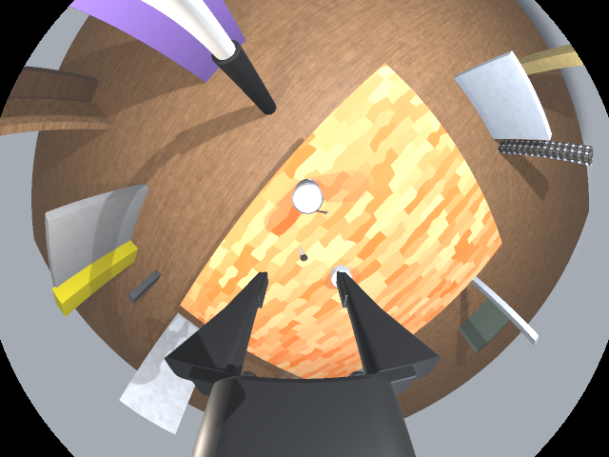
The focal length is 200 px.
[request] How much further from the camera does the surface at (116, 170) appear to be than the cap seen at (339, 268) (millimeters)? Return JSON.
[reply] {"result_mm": 555}
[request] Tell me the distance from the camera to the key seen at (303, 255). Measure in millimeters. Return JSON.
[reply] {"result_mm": 583}
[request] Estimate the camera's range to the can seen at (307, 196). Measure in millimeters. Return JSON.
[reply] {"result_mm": 410}
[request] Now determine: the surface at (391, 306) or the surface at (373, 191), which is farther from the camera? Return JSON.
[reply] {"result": "surface at (391, 306)"}
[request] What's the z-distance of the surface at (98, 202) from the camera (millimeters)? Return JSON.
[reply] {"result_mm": 713}
